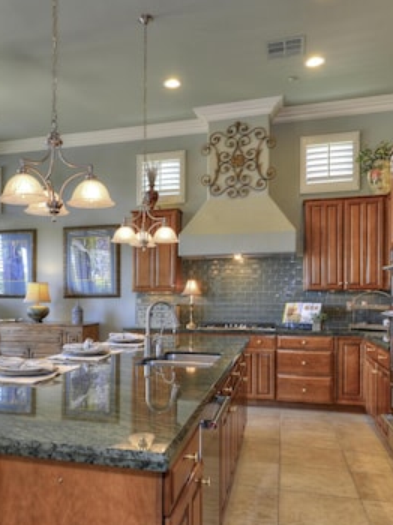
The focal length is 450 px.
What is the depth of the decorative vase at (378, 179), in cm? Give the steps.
Edges: (379, 161), (379, 194)
Actual span ≈ 37.0 cm
Span in pixels = 194 - 161 = 33 px
Depth = focal length × actual span / span in pixels = 450 × 37.0 / 33 = 504.5 cm
